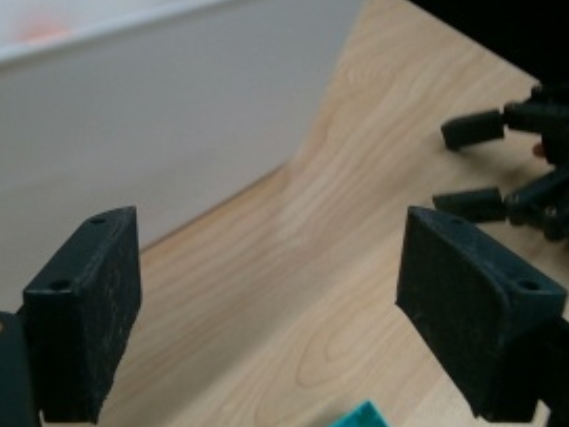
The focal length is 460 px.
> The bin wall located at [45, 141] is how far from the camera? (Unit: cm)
about 13.0 cm
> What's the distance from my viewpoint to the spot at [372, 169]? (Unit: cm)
about 33.7 cm
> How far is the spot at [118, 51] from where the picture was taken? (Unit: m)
about 0.126 m
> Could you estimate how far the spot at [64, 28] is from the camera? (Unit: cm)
about 29.3 cm
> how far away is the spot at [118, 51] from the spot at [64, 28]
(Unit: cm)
about 21.1 cm
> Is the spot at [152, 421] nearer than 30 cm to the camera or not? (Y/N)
Y
